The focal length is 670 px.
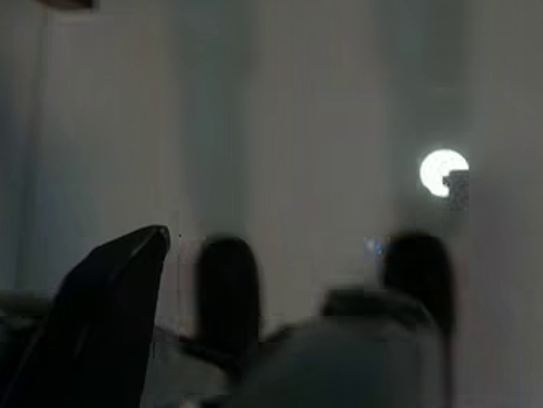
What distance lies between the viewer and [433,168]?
0.607 meters

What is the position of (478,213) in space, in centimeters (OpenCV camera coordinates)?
(18.8, 0.8, 59.7)

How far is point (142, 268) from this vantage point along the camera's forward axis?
0.342ft

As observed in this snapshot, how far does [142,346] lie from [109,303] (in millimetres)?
21

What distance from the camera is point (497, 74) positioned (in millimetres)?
596

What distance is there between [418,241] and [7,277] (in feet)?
1.438

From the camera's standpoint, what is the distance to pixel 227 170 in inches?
26.19

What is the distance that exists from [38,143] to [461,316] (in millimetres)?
474

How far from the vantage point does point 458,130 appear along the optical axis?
1.980 ft

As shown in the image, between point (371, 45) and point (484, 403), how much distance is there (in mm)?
349

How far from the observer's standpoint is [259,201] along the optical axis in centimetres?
65.7

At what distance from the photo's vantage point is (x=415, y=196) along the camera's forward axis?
2.012 ft

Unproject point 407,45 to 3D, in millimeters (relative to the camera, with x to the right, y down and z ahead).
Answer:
(130, -153, 621)

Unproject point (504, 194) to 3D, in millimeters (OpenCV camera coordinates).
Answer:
(211, -8, 591)

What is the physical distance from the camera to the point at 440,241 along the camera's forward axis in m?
0.604

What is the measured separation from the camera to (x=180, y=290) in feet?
2.196
